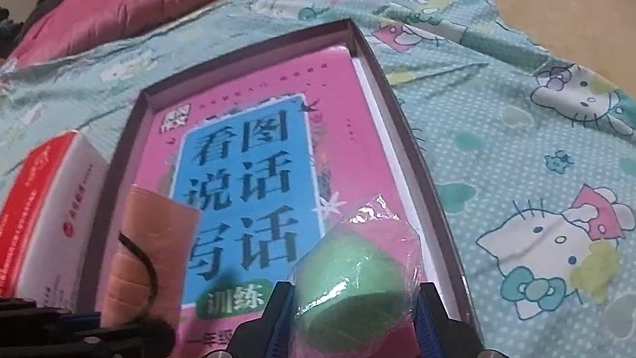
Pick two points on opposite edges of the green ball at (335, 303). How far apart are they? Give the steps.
Physical size ≈ 4.0 cm
Edge pixels: (301, 337), (387, 255)
Size in the image = √((387 − 301)² + (337 − 255)²) = 119 px
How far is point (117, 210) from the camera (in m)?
0.23
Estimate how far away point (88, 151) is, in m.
0.21
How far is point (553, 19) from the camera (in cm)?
39.3
